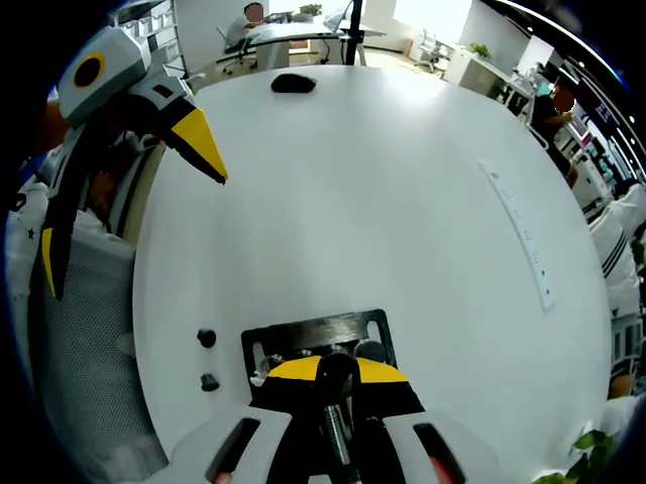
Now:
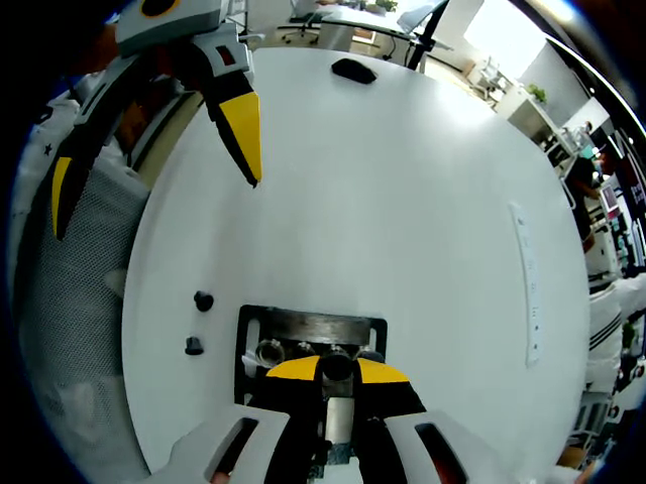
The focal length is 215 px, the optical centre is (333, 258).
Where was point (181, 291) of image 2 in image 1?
[185, 334]
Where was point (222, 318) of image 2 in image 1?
[227, 349]
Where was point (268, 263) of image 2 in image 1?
[257, 286]
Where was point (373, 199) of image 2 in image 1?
[341, 197]
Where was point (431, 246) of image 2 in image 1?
[410, 226]
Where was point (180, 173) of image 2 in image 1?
[157, 225]
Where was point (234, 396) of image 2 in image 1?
hidden
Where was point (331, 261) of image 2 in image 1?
[315, 268]
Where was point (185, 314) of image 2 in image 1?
[193, 354]
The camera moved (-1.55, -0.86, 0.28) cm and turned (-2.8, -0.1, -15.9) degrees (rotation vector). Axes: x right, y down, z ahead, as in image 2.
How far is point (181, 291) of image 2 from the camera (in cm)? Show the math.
In image 1: (185, 334)
Lens distortion: too large to triangulate
Depth by eye ≈ 17.3 cm
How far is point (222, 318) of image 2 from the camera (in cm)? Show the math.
In image 1: (227, 349)
Lens distortion: too large to triangulate
Depth by eye ≈ 17.5 cm
